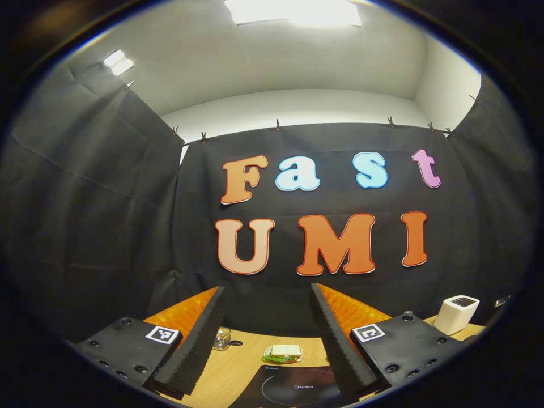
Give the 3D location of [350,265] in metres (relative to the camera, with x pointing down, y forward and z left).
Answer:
(0.297, 0.685, -0.339)

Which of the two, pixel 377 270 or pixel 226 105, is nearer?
pixel 377 270

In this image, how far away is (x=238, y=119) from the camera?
1.967 metres

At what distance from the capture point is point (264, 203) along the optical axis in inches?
34.42

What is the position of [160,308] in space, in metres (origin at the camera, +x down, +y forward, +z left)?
(0.629, 0.668, 0.579)

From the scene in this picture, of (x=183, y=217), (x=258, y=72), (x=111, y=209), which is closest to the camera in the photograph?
(x=111, y=209)

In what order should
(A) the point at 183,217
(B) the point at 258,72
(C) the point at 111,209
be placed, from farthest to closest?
(B) the point at 258,72
(A) the point at 183,217
(C) the point at 111,209

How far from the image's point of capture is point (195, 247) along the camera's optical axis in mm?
909

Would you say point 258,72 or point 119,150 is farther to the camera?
point 258,72

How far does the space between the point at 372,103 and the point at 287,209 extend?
2089mm

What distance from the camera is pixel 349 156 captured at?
2.706ft

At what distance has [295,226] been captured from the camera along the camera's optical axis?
0.803 m

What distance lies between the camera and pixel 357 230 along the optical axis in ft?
2.352

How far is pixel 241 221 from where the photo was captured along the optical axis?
88.0cm

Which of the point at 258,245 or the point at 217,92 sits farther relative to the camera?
the point at 217,92

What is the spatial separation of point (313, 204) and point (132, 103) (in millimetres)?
1143

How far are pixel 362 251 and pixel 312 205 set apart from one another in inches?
12.73

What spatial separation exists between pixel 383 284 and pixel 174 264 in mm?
1103

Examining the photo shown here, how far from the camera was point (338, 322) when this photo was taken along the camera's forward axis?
0.084 meters

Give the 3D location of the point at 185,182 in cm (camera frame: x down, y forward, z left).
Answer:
(-15.1, 102.7, 53.5)

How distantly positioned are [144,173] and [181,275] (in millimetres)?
678

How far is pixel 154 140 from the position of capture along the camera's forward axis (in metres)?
0.858

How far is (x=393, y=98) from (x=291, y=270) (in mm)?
2733
